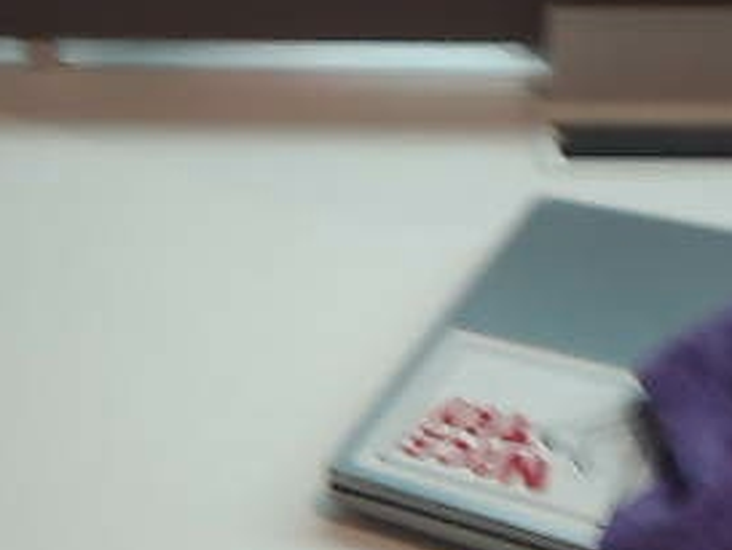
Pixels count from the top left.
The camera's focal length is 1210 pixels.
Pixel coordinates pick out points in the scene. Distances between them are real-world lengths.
I want to know how far point (569, 221) is from point (416, 28). 267 millimeters
The laptop seen at (601, 293) and the white-and-red sticker seen at (492, 441): distance? 115 millimeters
The white-and-red sticker seen at (492, 441) is how far from the camera? 404 millimeters
Which is closest to the camera between the laptop seen at (601, 293) and point (430, 403)? Point (430, 403)
Where along the depth axis is point (135, 272), counting from the camera? 552 millimeters
Depth check: is point (105, 175) in front of point (569, 221) from the camera's point of view? Reply YES or NO. NO
